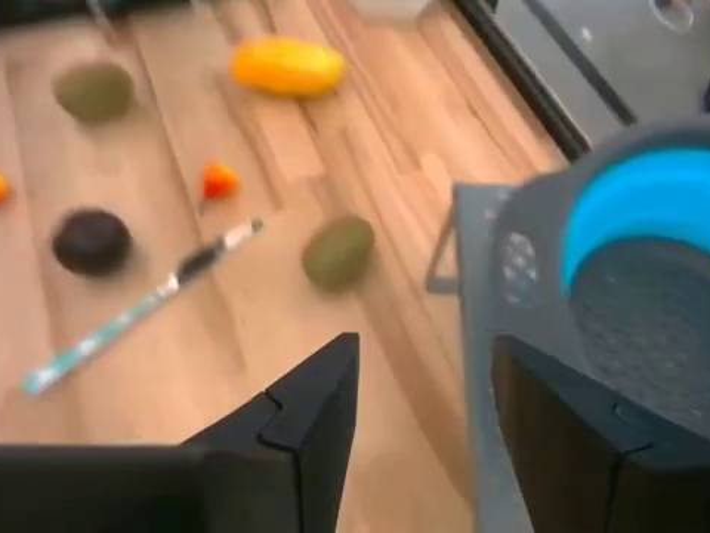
Distance of the spot at 159,413 from the lens? A rough figure will do.
=> 39 cm
camera to the spot at 447,474 distance pls
A rough figure will do.
=> 37 cm
What distance separates the spot at 68,70 from the camera? A rough figure will do.
=> 49 cm
depth from camera for the spot at 124,425
A rough figure will do.
=> 39 cm
Does the spot at 491,490 fall at a range of less than 40 cm from the camera?
=> Yes
